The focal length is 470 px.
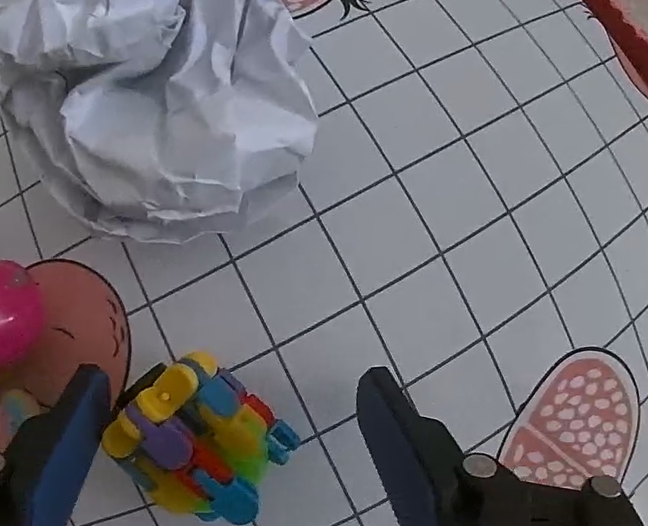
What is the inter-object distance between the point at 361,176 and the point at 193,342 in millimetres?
74

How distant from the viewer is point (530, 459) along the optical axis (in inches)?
5.31

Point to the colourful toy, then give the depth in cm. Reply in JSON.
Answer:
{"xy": [195, 439], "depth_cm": 10.3}

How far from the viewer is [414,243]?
0.145 meters

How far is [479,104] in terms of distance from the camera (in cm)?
15.6

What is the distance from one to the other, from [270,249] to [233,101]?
0.163ft

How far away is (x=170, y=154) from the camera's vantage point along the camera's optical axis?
0.340 ft

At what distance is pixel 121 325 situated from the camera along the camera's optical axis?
0.445 feet

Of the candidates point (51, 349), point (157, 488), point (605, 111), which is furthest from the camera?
point (605, 111)

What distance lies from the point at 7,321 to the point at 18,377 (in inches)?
1.53

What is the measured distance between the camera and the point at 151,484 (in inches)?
4.09

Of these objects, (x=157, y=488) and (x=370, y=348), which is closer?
(x=157, y=488)

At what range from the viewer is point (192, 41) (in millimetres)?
105

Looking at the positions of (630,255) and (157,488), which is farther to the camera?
(630,255)

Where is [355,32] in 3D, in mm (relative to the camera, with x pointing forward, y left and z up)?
(158, -15, 85)

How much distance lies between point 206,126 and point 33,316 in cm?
7.2

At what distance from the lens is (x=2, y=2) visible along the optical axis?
15.6 cm

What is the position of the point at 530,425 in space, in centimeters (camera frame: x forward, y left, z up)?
(13.7, -7.0, -5.3)
